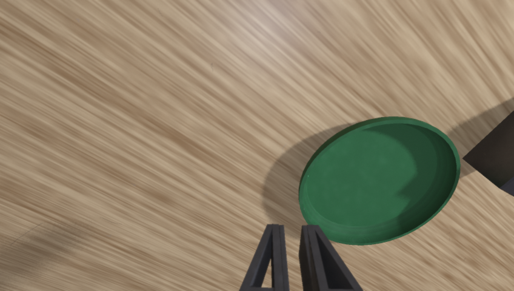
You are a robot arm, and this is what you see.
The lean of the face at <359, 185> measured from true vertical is 90 degrees.
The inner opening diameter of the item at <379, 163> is 3.5 in.
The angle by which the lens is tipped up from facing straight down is 30 degrees.
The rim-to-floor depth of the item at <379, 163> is 0.4 in.
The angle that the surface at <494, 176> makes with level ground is 90 degrees.
